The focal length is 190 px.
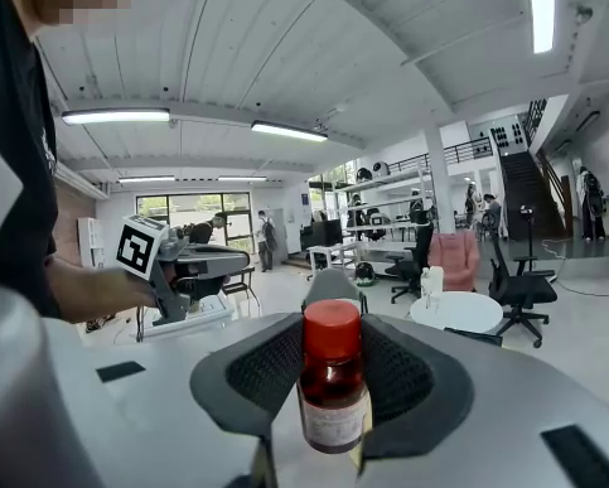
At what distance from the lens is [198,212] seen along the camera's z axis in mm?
5504

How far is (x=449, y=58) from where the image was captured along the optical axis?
1138 mm

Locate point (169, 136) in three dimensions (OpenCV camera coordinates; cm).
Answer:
(-233.4, -171.0, 263.7)

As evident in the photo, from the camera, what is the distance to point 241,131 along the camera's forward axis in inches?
114.91

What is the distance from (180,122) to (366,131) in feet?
10.657

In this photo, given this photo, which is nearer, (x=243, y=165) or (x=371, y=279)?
(x=371, y=279)

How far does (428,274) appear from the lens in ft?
3.209

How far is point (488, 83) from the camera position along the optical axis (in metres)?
1.313

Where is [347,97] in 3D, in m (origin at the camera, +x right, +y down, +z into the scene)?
(0.540, -2.011, 2.136)

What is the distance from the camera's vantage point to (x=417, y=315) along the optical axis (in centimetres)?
87.6

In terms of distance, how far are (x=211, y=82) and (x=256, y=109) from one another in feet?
2.599

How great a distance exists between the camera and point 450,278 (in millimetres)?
1866

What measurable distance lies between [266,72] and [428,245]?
2813 millimetres

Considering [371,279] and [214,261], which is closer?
[214,261]

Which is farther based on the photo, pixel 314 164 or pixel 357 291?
pixel 314 164

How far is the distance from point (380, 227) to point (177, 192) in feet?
18.369

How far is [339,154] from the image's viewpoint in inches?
169.91

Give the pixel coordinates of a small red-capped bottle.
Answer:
[333,392]
